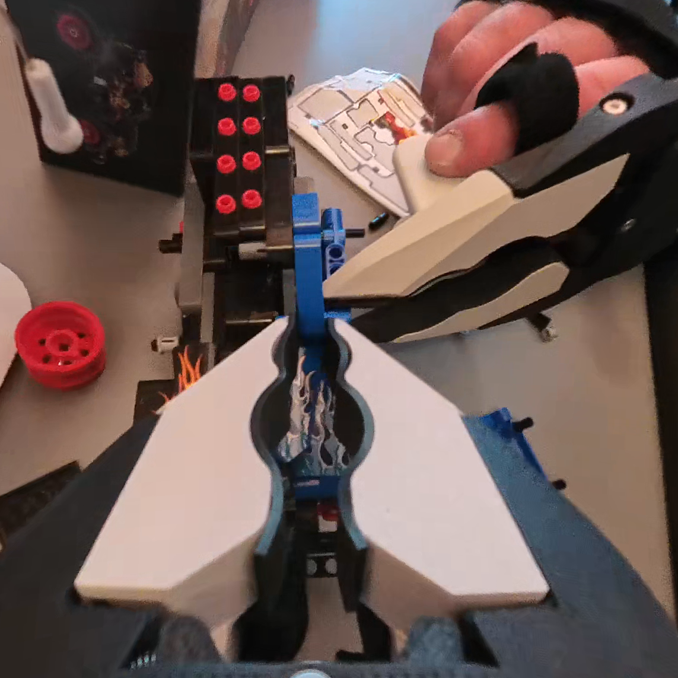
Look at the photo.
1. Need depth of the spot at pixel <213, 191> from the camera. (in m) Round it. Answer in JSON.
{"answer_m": 0.16}
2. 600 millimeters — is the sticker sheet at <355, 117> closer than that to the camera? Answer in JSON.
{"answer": true}
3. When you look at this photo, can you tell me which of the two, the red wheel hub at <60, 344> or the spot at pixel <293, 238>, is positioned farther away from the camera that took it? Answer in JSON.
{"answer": "red wheel hub at <60, 344>"}
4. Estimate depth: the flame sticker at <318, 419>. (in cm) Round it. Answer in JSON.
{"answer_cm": 14}
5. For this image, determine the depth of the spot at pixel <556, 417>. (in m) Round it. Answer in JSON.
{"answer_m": 0.28}
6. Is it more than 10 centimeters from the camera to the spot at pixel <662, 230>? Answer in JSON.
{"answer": true}
